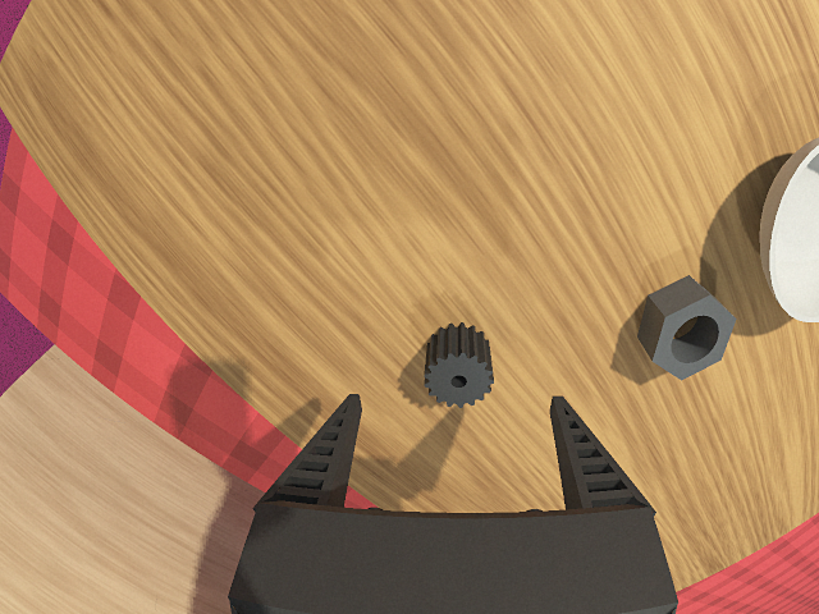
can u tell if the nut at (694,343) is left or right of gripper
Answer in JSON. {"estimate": "right"}
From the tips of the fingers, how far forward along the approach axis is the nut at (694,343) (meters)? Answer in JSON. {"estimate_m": 0.044}
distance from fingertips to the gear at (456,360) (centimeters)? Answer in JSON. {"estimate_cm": 2.9}
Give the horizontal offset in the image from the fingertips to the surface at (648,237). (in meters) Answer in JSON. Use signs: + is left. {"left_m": -0.081}
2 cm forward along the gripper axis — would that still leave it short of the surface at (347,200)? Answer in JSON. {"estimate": true}
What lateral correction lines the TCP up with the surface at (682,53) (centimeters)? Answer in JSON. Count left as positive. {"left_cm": -8.7}
